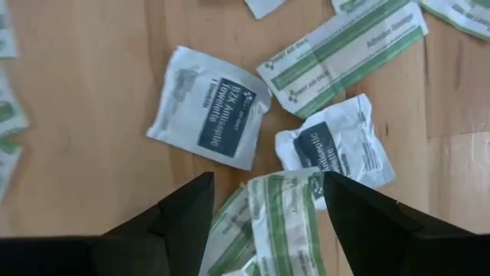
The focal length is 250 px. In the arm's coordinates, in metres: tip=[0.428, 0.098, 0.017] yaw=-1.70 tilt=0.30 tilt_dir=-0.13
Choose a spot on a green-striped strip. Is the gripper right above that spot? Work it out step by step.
Green-striped strip: pixel (279, 218)
Going straight down, the gripper lands at: (269, 172)
Gap right in the picture ≈ 0.006 m
Gap up in the picture ≈ -0.025 m
Picture right, in the arm's axes = (cos(yaw), sin(yaw)) = (cos(-1.70), sin(-1.70)) = (-0.129, -0.992)
Picture up, in the arm's axes = (-sin(yaw), cos(yaw)) = (0.992, -0.129)
Move = gap right × picture right + gap up × picture up = 0.006 × (-0.129, -0.992) + (-0.025) × (0.992, -0.129) = (-0.026, -0.003) m
Target = tip + move = (0.428, 0.098) + (-0.026, -0.003) = (0.402, 0.095) m
Distance to move = √((-0.026)² + (-0.003)²) = 0.026 m
Lined up (within 0.02 m)? 0.026 ≥ 0.02, so no
